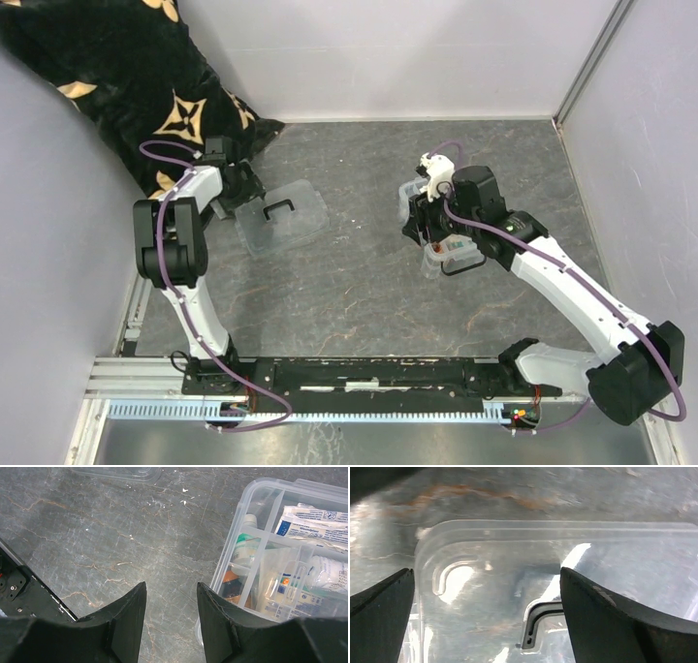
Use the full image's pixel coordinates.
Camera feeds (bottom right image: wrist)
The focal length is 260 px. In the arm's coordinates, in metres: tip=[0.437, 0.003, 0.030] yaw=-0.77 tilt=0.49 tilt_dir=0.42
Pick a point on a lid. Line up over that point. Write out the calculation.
Lid: at (590, 568)
Where the gripper would land: (481, 556)
Error right in the picture ~ 0.080 m
Error up in the picture ~ -0.018 m
Picture right, in the arm's axes = (cos(yaw), sin(yaw)) = (cos(-0.77), sin(-0.77)) = (0.718, -0.696)
Picture up, in the arm's axes = (-sin(yaw), cos(yaw)) = (0.696, 0.718)
Move = error right * picture right + error up * picture up = 0.080 * (0.718, -0.696) + (-0.018) * (0.696, 0.718) = (0.045, -0.069) m
Target = tip + move = (0.437, 0.003) + (0.045, -0.069) = (0.482, -0.066) m
Length of the move = sqrt(0.045**2 + (-0.069)**2) = 0.082 m
Lined up before the move (within 0.02 m)? 0.082 >= 0.02, so no
